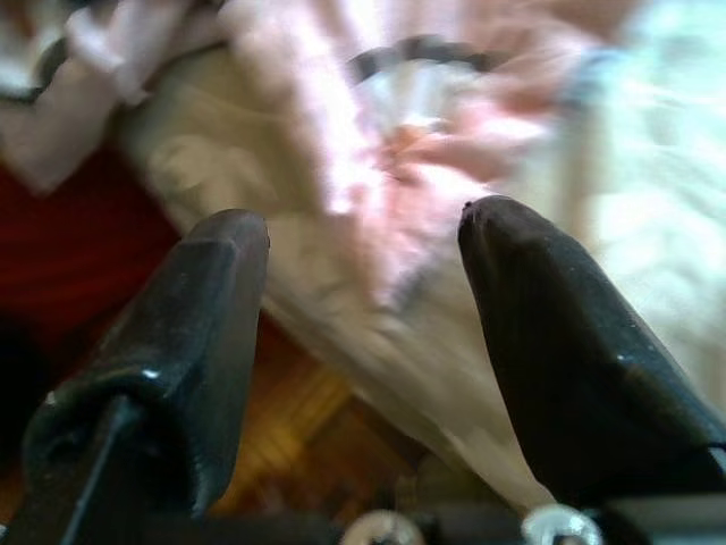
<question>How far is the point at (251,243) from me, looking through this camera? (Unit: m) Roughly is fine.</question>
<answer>It's roughly 0.08 m from the lens.</answer>
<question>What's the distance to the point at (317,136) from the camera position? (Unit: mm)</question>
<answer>Approximately 203 mm.</answer>
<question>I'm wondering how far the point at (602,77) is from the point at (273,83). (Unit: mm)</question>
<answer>Somewhere around 157 mm.</answer>
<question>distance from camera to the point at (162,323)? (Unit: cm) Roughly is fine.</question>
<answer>Roughly 6 cm.</answer>
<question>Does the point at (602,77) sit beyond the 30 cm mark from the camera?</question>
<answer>no</answer>
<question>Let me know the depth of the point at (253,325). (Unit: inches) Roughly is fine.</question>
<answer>Roughly 3 in from the viewpoint.</answer>
